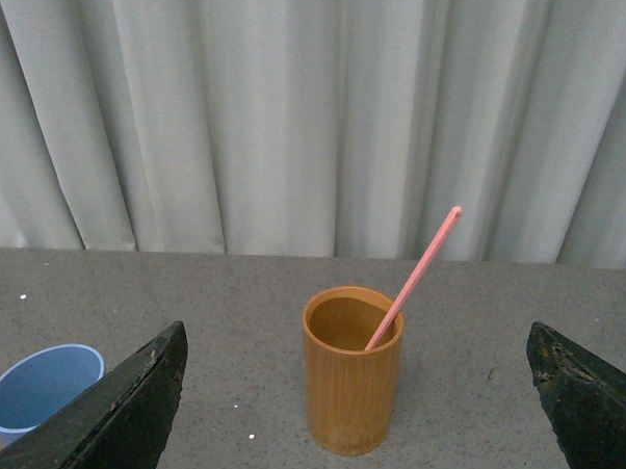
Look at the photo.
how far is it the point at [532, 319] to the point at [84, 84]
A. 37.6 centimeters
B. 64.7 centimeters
B.
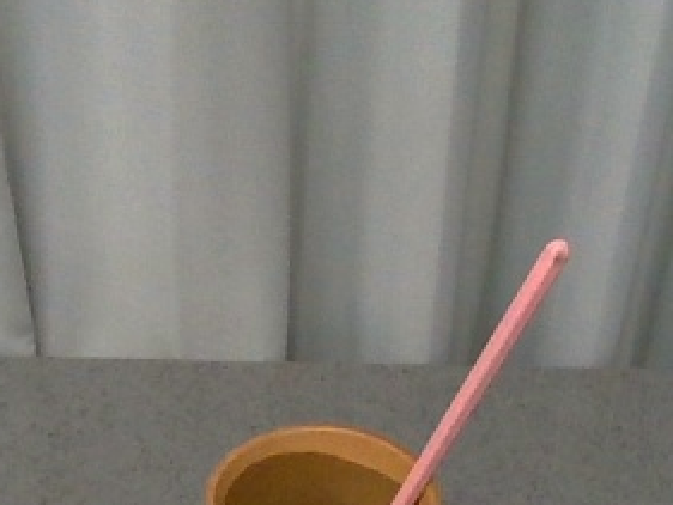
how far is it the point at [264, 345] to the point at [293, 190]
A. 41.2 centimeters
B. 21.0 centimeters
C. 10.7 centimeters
C.
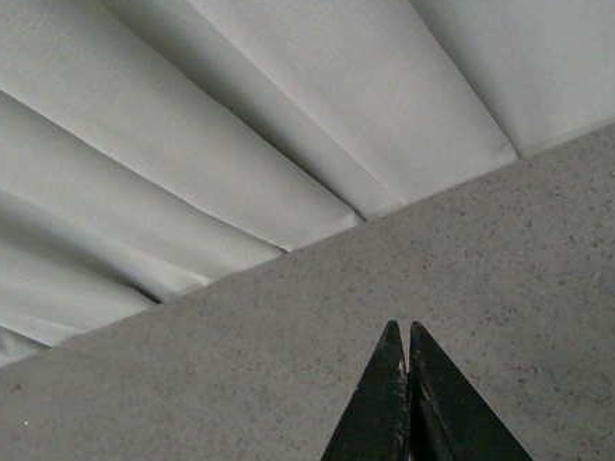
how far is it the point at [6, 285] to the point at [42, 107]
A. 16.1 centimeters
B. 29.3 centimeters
B.
